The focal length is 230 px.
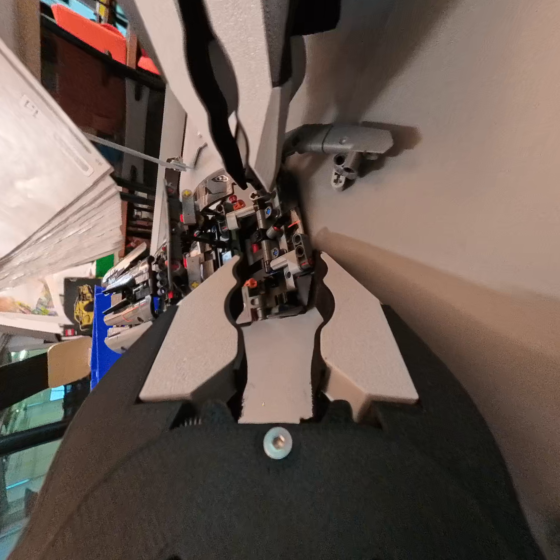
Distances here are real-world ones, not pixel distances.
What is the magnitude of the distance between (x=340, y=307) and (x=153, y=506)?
0.074 metres

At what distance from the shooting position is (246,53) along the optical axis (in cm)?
9.5

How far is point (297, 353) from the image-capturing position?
16.9 centimetres

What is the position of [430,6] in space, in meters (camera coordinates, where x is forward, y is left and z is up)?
(0.107, -0.068, 0.125)

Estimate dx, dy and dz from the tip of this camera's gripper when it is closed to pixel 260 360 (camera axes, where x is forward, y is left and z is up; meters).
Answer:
(0.052, 0.017, -0.086)

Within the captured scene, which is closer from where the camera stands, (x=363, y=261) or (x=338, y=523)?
(x=338, y=523)

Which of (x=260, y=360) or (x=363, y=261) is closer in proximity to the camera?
(x=363, y=261)

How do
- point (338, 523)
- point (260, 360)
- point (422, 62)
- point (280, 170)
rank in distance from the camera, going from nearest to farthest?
1. point (338, 523)
2. point (422, 62)
3. point (280, 170)
4. point (260, 360)

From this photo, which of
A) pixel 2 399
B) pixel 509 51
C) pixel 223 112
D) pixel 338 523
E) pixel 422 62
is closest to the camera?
pixel 338 523

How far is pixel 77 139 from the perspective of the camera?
14.4cm

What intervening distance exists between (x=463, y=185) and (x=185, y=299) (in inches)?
4.86

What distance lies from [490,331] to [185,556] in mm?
111

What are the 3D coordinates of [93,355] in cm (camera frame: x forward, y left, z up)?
(47.7, 37.9, -15.4)

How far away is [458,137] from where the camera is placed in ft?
0.323

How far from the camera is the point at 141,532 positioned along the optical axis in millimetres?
38

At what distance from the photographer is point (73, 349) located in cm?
159.9

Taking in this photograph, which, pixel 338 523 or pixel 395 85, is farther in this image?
pixel 395 85

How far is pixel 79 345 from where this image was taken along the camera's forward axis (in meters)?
1.622

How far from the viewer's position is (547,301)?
7.9 centimetres

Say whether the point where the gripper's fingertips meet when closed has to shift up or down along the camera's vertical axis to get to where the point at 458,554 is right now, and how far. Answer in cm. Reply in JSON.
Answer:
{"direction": "down", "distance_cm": 5.8}

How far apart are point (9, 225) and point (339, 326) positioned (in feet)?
0.859

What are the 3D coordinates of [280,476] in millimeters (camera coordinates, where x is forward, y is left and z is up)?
(45, 0, -37)

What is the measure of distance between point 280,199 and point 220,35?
85mm

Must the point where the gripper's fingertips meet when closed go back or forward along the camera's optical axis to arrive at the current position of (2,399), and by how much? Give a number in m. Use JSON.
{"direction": "forward", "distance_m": 1.195}

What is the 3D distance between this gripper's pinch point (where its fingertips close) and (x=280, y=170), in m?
0.070

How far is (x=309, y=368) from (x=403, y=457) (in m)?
0.116

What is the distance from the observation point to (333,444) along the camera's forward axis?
1.93 inches
